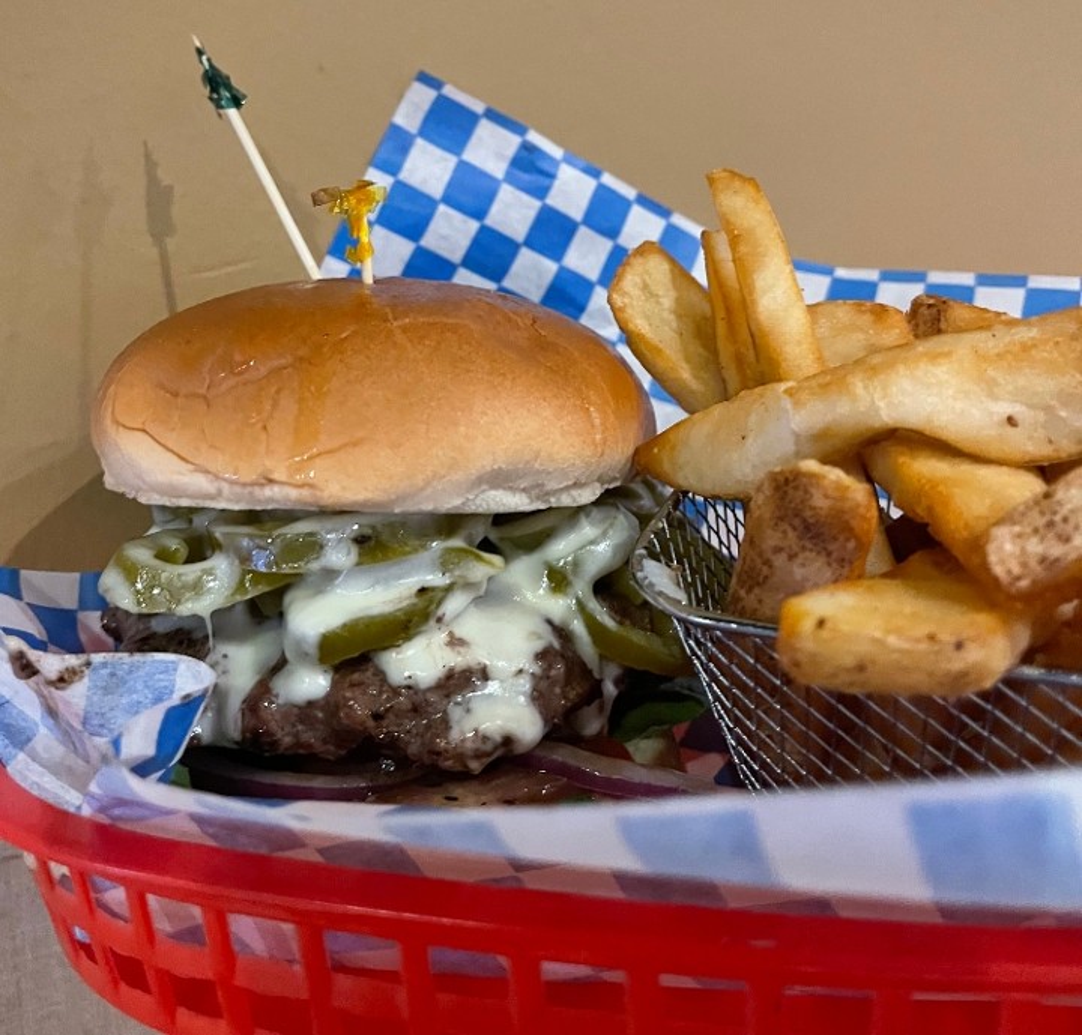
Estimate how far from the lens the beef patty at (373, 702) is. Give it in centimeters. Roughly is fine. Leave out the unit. 31
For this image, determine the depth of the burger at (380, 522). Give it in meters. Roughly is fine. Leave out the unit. 0.31
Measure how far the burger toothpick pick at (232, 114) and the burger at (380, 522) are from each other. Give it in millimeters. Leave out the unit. 107
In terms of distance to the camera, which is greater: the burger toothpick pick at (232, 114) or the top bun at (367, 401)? burger toothpick pick
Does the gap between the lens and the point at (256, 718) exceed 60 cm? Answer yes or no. no
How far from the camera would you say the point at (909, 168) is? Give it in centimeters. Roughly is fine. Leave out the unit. 46
